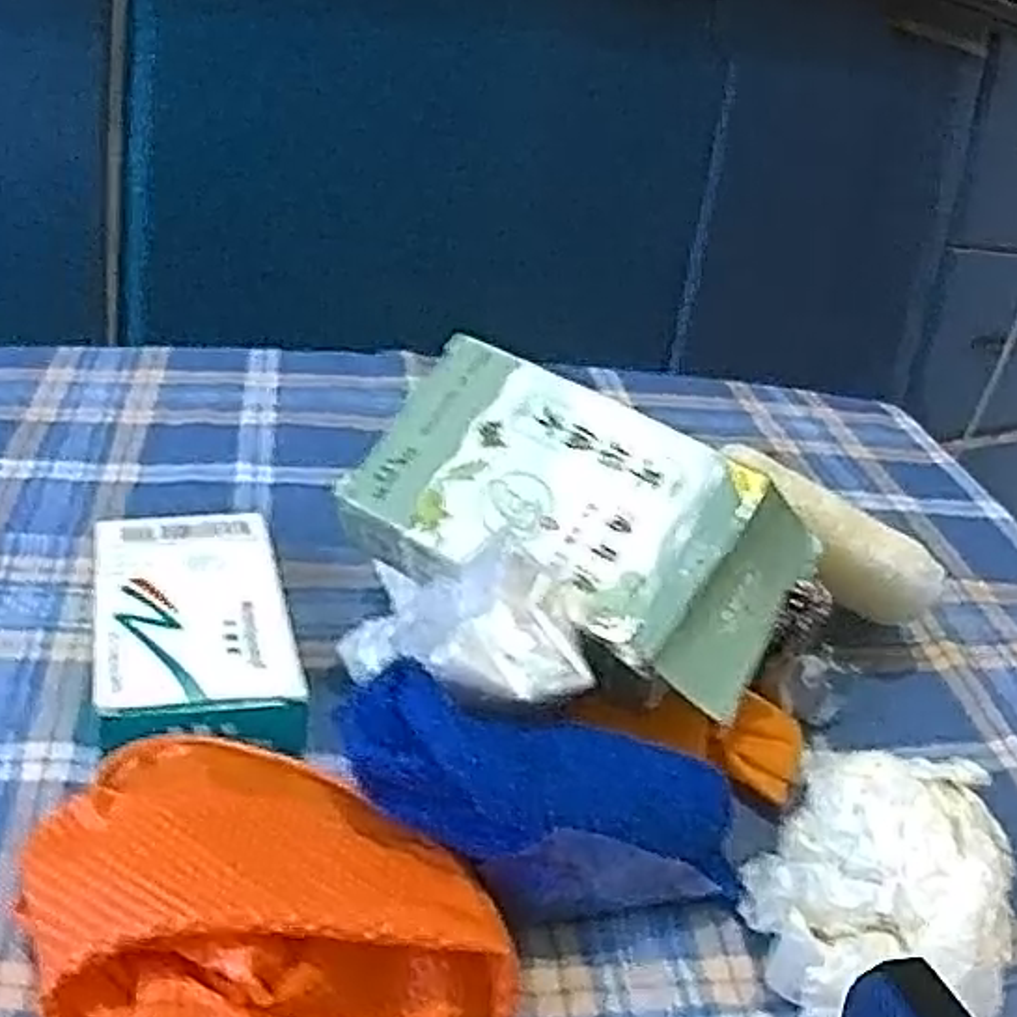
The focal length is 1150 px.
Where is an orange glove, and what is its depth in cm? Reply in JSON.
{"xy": [232, 928], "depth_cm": 18.7}
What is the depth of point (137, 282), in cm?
65.3
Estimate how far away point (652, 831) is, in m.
0.216
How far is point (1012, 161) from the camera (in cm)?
100.3
